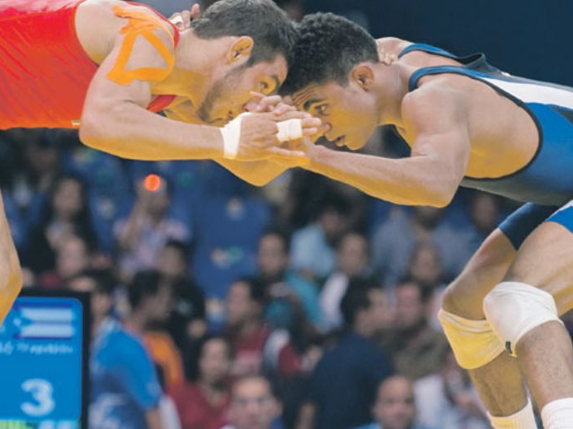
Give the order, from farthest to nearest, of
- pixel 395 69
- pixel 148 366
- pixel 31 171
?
pixel 31 171 → pixel 148 366 → pixel 395 69

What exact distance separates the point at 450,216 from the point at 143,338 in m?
3.12

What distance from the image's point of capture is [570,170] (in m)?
8.10

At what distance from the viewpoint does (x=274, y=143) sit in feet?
24.8

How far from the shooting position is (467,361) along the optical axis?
8582mm

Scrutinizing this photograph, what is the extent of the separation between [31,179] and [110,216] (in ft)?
1.86

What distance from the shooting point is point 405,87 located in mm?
8343

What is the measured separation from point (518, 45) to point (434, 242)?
236 cm

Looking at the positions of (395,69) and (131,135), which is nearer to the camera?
(131,135)

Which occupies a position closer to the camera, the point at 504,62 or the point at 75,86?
the point at 75,86

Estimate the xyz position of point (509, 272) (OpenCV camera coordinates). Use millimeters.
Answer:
(737, 190, 7633)

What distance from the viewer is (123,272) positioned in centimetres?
1422

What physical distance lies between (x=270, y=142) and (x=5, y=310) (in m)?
1.02

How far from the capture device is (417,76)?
322 inches

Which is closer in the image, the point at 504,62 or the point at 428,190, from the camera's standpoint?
the point at 428,190

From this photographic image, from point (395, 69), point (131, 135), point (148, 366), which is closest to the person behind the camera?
point (131, 135)

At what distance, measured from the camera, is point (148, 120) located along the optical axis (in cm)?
713

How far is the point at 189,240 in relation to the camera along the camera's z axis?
14.8 metres

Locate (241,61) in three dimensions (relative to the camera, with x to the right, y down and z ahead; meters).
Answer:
(-0.15, -0.52, 7.92)

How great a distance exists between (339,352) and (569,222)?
16.9 ft

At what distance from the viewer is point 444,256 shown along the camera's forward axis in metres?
15.2

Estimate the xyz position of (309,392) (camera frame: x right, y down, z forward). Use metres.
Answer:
(0.13, 0.98, 12.80)

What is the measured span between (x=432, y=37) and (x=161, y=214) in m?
3.76
